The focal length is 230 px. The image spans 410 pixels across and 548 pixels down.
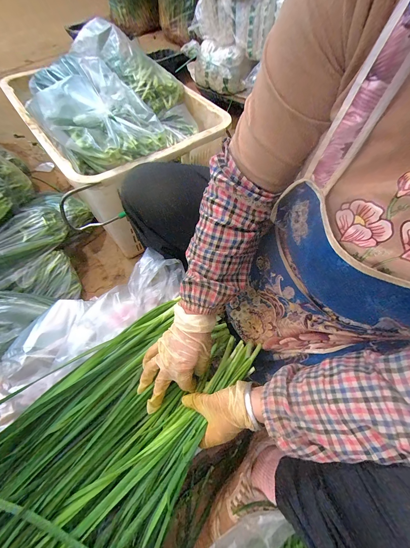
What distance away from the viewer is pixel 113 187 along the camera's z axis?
561 mm

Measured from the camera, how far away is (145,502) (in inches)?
12.10

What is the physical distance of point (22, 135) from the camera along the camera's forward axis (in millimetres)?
1234

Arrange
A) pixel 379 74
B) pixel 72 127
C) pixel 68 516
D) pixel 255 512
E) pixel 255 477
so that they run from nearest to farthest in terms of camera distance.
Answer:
pixel 379 74 → pixel 68 516 → pixel 255 512 → pixel 255 477 → pixel 72 127

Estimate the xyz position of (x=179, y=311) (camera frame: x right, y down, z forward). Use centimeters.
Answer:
(-3.8, 5.4, 34.3)

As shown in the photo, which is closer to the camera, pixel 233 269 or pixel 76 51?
pixel 233 269

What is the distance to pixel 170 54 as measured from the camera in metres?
1.409

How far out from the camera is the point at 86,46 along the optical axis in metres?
0.665

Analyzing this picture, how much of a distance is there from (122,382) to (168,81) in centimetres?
79.0

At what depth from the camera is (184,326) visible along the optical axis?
33.2 cm

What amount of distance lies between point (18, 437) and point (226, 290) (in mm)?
378

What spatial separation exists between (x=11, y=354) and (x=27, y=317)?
147 millimetres

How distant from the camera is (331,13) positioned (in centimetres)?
15.6

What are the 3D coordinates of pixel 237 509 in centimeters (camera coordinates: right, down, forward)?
(6.0, 43.9, 43.8)

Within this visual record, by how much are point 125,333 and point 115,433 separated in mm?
146

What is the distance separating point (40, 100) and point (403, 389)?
0.791 meters

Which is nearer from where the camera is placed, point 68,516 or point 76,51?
point 68,516

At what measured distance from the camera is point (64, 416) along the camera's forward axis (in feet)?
1.150

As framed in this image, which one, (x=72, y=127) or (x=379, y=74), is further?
(x=72, y=127)

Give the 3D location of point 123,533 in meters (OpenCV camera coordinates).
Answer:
(-0.103, 0.325, 0.295)

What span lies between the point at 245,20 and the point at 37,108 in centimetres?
95.7

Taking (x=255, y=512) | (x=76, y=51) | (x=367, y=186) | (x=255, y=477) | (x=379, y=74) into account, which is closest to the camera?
(x=379, y=74)

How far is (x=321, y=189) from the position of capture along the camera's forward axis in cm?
21.7
